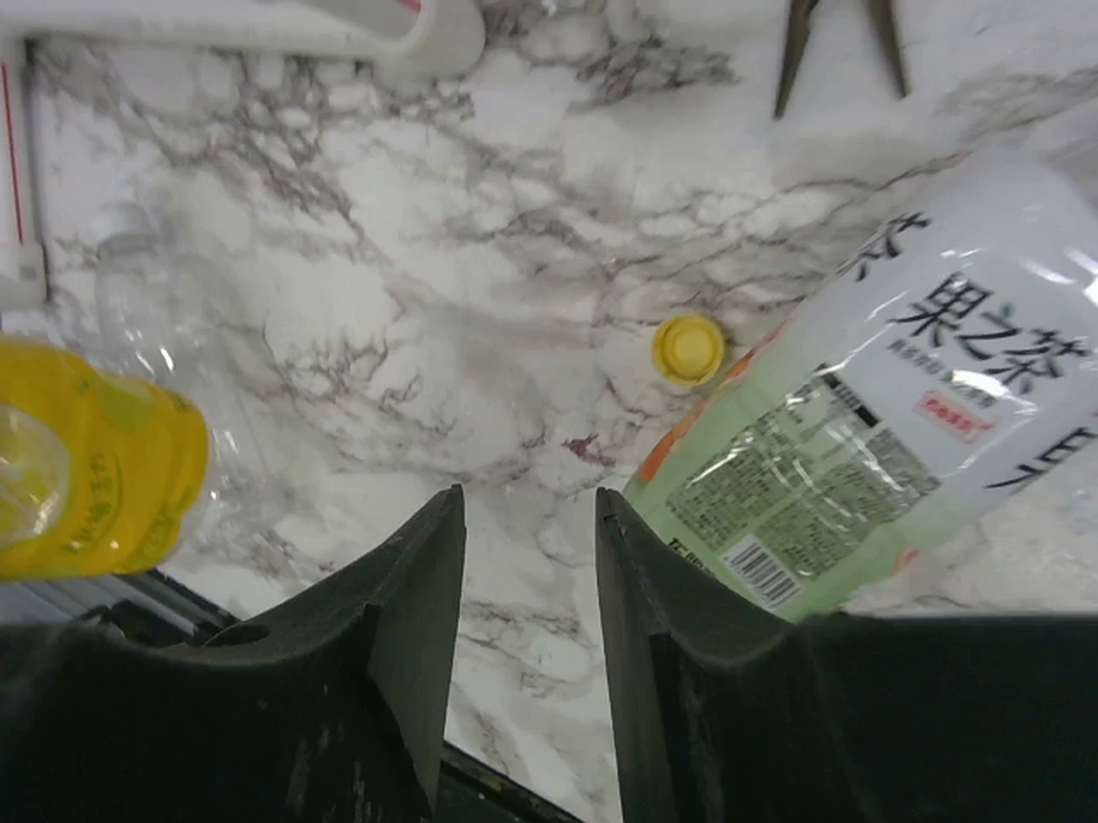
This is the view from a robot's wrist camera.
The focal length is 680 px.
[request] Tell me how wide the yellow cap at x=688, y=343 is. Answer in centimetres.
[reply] Probably around 3.1 cm.
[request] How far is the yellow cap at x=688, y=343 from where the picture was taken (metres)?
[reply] 0.288 m from the camera.
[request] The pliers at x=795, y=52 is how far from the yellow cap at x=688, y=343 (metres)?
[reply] Close to 0.116 m.
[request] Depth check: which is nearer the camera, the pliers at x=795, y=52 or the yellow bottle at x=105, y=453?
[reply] The yellow bottle is the nearer one.
